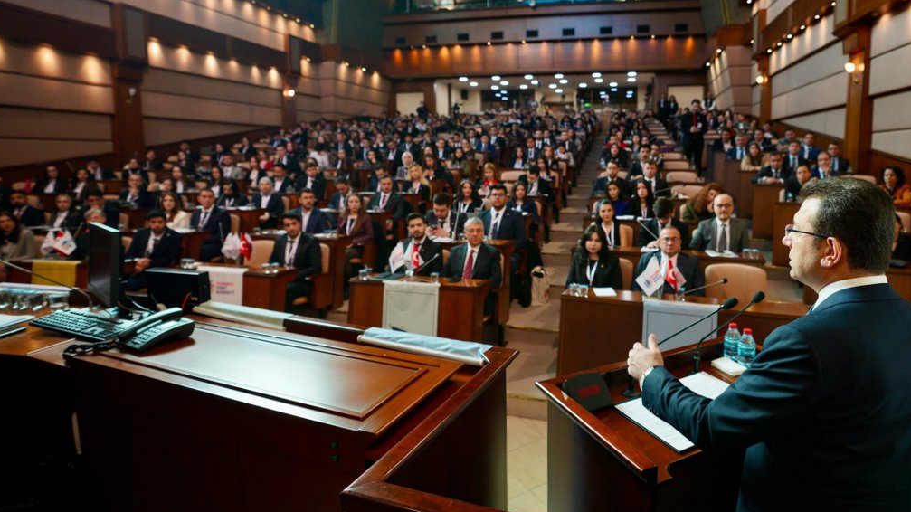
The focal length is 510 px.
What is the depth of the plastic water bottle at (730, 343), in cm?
200.4
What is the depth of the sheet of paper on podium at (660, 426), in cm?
159.8
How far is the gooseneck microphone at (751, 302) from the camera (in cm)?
185.9
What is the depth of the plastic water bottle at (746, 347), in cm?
191.8
